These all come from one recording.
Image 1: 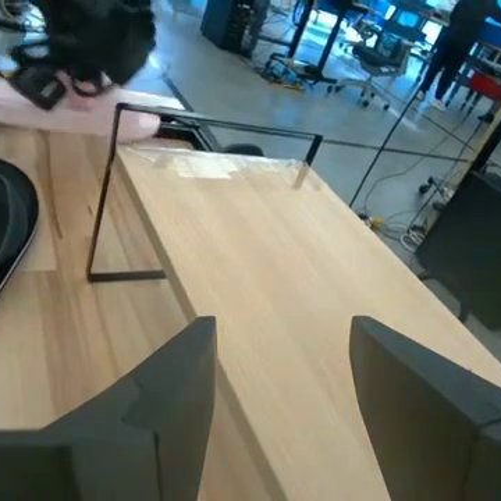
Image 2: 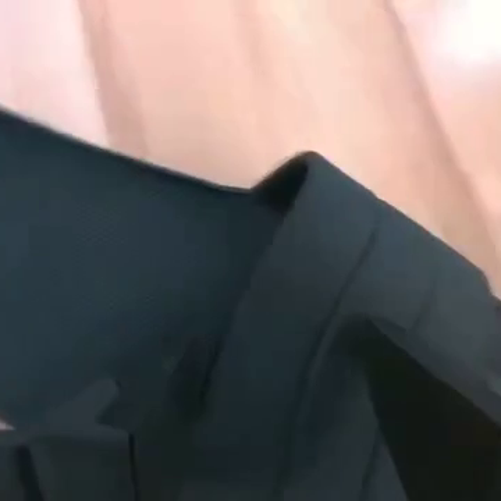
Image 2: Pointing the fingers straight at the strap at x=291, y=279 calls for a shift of 0 centimeters right and 1 centimeter up.
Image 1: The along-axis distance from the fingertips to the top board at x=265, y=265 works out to 19 centimeters.
